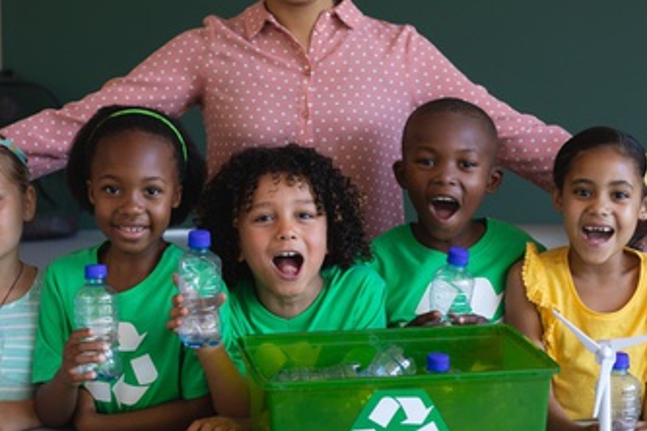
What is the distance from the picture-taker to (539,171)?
273 centimetres

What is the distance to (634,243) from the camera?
2.54m

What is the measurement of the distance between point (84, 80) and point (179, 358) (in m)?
2.30

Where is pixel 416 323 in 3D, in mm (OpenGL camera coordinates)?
(151, -175, -2224)

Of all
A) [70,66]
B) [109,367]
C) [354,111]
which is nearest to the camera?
[109,367]

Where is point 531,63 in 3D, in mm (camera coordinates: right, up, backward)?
(670, 491, -4480)

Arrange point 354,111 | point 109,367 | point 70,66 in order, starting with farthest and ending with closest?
point 70,66 > point 354,111 > point 109,367

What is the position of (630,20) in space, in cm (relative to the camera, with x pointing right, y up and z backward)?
(98, 63, -447)

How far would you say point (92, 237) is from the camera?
14.1ft

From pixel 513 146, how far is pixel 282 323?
2.27 ft

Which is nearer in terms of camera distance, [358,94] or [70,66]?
[358,94]

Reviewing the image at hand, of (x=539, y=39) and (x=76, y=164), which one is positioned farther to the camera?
(x=539, y=39)

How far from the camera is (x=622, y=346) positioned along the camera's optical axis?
2000 mm

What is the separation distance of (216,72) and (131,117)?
0.39 m

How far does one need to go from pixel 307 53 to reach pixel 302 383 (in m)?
1.00

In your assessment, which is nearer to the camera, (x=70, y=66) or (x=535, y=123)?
(x=535, y=123)

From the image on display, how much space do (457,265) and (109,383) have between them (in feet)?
1.99

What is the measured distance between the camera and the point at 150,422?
2.23 metres

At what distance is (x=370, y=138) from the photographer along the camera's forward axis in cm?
266

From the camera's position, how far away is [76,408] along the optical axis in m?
2.26

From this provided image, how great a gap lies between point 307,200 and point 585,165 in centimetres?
47

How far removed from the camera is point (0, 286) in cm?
234

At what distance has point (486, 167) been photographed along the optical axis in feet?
8.02
